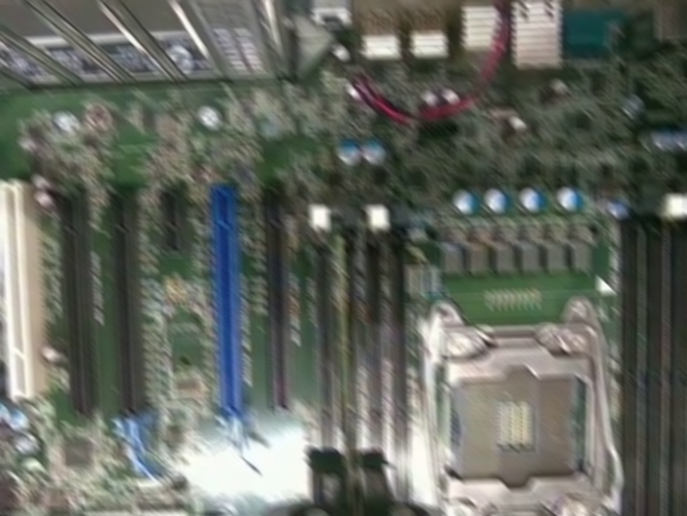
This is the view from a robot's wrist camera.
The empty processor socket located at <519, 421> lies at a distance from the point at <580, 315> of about 50 millimetres.
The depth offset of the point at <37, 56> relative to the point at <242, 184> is -37 millimetres.
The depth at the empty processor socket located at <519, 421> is 241 millimetres.
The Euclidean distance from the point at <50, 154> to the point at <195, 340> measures 97 millimetres.
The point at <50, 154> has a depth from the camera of 237 millimetres.
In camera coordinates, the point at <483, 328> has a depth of 241 millimetres.
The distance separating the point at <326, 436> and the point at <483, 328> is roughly 78 millimetres.
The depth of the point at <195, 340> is 240 millimetres.
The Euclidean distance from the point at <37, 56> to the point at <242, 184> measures 85 millimetres.
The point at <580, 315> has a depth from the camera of 244 millimetres.
